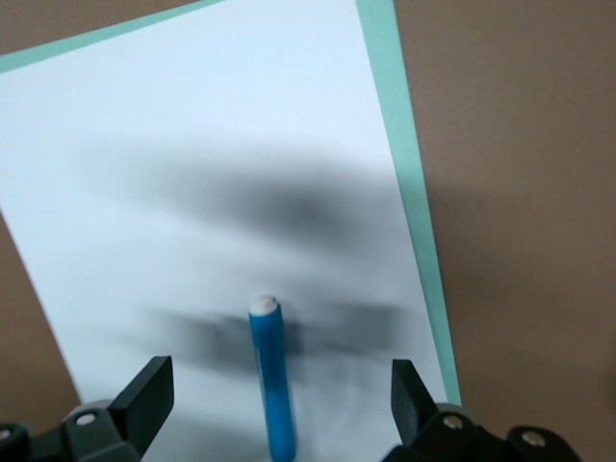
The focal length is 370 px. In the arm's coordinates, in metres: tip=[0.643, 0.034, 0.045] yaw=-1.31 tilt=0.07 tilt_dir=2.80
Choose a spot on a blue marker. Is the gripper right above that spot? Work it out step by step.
Blue marker: pixel (264, 315)
Spot straight below the gripper: (293, 325)
Gap right in the image ≈ -0.014 m
Gap up in the image ≈ 0.010 m
Image right, in the arm's axes = (cos(yaw), sin(yaw)) = (cos(-1.31), sin(-1.31)) = (0.258, -0.966)
Image up, in the arm's axes = (-sin(yaw), cos(yaw)) = (0.966, 0.258)
Move = gap right × image right + gap up × image up = -0.014 × (0.258, -0.966) + 0.010 × (0.966, 0.258) = (0.006, 0.016) m
Target = tip + move = (0.643, 0.034) + (0.006, 0.016) = (0.649, 0.050) m
Length of the move = √(0.006² + 0.016²) = 0.017 m
Lined up (within 0.02 m)? 0.017 < 0.02, so yes
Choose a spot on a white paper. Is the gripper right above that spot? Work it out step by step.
White paper: pixel (197, 167)
Spot straight below the gripper: (293, 325)
Gap right in the image ≈ -0.048 m
Gap up in the image ≈ 0.087 m
Image right, in the arm's axes = (cos(yaw), sin(yaw)) = (cos(-1.31), sin(-1.31)) = (0.258, -0.966)
Image up, in the arm's axes = (-sin(yaw), cos(yaw)) = (0.966, 0.258)
Move = gap right × image right + gap up × image up = -0.048 × (0.258, -0.966) + 0.087 × (0.966, 0.258) = (0.072, 0.069) m
Target = tip + move = (0.643, 0.034) + (0.072, 0.069) = (0.715, 0.103) m
Length of the move = √(0.072² + 0.069²) = 0.100 m
Lined up (within 0.02 m)? 0.100 ≥ 0.02, so no
